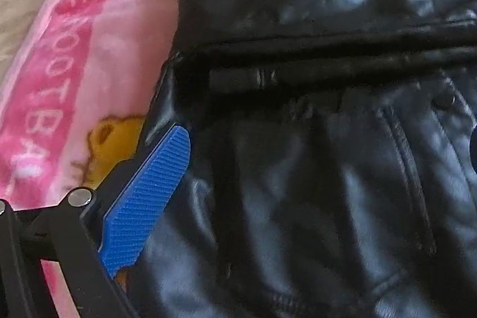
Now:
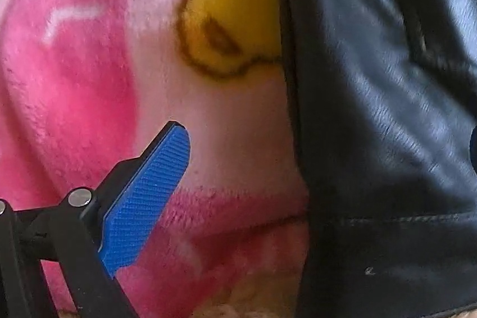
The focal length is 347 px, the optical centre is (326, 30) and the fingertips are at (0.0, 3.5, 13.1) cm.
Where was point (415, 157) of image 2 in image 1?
out of view
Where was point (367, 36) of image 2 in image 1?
[180, 268]
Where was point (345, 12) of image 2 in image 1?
[165, 248]
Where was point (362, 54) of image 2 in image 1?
[173, 281]
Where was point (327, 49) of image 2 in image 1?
[148, 276]
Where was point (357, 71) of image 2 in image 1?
[167, 293]
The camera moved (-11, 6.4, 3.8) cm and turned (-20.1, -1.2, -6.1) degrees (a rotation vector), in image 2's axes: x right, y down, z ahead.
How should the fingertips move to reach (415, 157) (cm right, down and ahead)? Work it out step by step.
Match in image 1: out of view, so can't triangulate
Depth by eye ≈ 12.4 cm
Right of the camera ≈ 3.4 cm
Down from the camera ≈ 4.9 cm
From the fingertips = (right, down, depth) - fingertips = (3.4, 4.9, 12.4) - (0.0, 3.5, 13.1) = (3.4, 1.4, -0.7) cm
Is that point where the fingertips would close? maybe
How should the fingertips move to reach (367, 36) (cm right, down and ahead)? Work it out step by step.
Match in image 1: (180, 268)
Lens distortion: too large to triangulate
Depth by eye ≈ 15.2 cm
Right of the camera = (x - centre x) · depth / focal length = (367 - 326) · 15.2 / 347 = 1.8 cm
Down from the camera = (y - centre y) · depth / focal length = (36 - 30) · 15.2 / 347 = 0.3 cm
From the fingertips = (right, down, depth) - fingertips = (1.8, 0.3, 15.2) - (0.0, 3.5, 13.1) = (1.8, -3.2, 2.1) cm
Is that point where the fingertips would close? no
